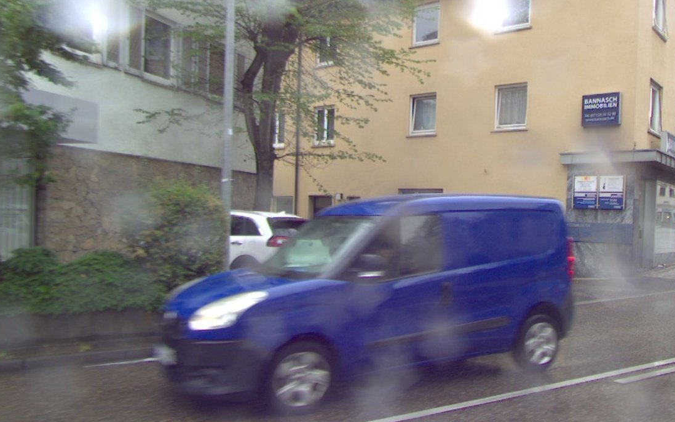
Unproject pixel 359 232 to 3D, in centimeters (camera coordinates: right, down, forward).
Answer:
(20, 17, 514)

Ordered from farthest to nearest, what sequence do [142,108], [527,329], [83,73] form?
[142,108] > [83,73] > [527,329]

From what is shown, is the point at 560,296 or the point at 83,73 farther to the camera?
the point at 83,73

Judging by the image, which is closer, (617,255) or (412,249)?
(412,249)

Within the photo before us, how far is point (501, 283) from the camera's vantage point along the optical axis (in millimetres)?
5884

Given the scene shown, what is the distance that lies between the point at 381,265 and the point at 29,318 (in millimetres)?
4259

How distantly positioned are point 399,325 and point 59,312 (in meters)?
4.19

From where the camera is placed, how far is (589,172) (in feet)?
51.7

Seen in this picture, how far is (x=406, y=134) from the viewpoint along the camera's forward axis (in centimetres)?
1996

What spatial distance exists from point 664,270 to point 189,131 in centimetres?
1257

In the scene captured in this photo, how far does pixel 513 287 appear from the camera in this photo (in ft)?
19.4

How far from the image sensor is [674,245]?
19.0 meters

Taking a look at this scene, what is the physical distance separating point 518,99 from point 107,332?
45.3 ft

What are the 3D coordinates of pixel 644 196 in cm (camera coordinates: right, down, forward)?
(885, -41, 1680)

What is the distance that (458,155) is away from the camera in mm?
18608

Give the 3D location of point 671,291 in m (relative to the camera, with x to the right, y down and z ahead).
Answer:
(6.93, 1.61, 12.02)

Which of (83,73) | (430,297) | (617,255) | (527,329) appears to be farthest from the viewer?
(617,255)

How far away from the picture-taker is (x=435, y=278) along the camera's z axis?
5495 millimetres

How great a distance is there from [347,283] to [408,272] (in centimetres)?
61

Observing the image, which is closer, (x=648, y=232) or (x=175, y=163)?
(x=175, y=163)

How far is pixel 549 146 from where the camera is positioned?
16655 millimetres

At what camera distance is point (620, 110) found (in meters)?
15.4

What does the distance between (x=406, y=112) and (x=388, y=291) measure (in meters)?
15.4
